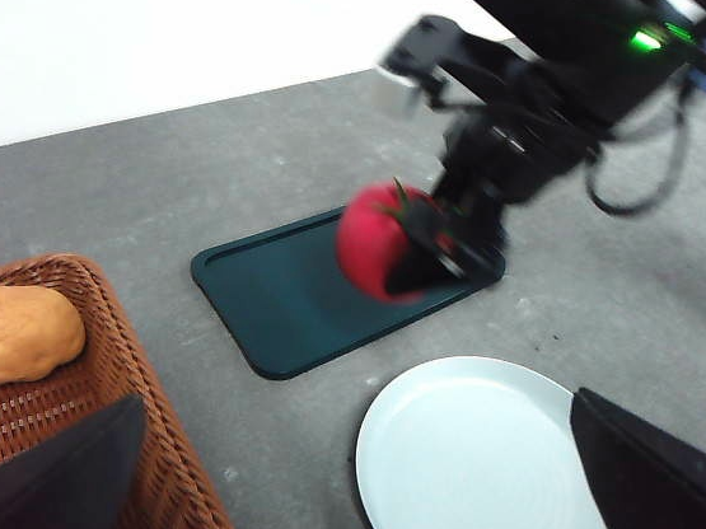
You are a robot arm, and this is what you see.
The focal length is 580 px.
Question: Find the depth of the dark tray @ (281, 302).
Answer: It's about 50 centimeters away.

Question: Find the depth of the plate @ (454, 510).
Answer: It's about 37 centimeters away.

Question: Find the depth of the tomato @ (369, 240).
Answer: It's about 39 centimeters away.

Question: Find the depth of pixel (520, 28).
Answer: It's about 31 centimeters away.

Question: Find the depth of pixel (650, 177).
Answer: It's about 73 centimeters away.

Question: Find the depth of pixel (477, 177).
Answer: It's about 36 centimeters away.

